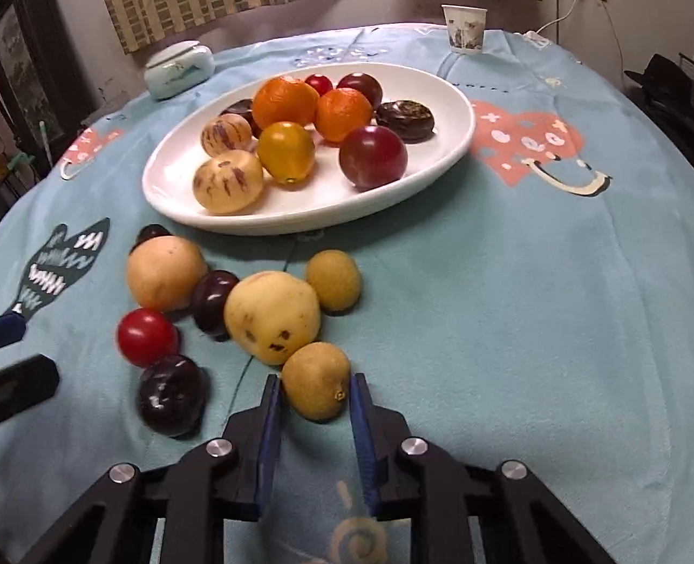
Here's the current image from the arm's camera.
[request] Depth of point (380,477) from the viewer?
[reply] 7.2 cm
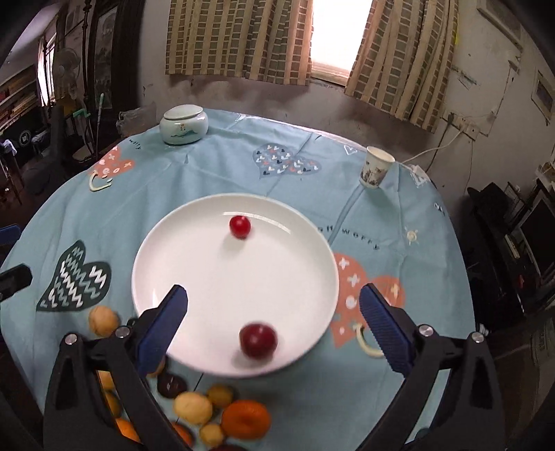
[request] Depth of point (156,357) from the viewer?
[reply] 6.6 cm
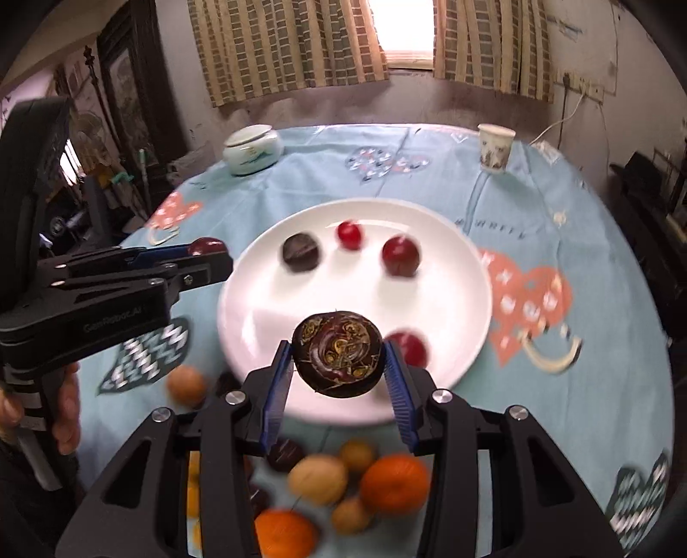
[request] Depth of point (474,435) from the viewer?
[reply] 5.4 cm
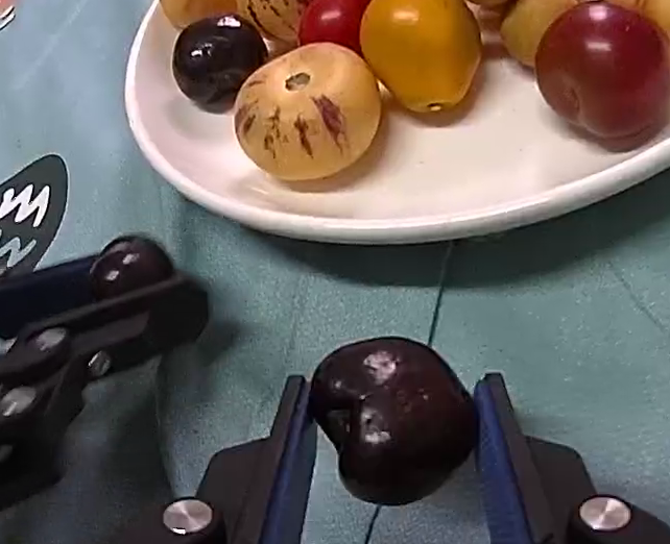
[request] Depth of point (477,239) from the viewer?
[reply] 18.0 cm
